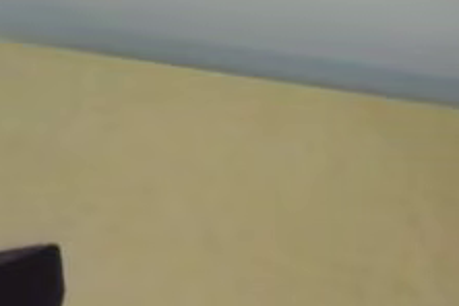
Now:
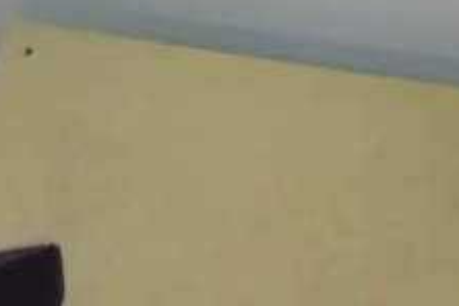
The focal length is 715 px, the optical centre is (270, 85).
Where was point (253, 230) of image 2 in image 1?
[205, 250]
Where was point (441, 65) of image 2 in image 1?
[403, 77]
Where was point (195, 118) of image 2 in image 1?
[147, 134]
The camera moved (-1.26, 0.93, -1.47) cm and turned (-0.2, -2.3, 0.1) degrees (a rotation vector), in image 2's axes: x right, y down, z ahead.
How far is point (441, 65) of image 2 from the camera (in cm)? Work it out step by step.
In image 1: (403, 77)
Lens distortion: small
Corrected for the turn = (403, 77) rotated by (0.2, 2.3, -0.1) degrees = (433, 74)
Parallax in y = 74 - 65 = 9 px, too small to triangulate
Estimated depth ≈ 62.7 cm
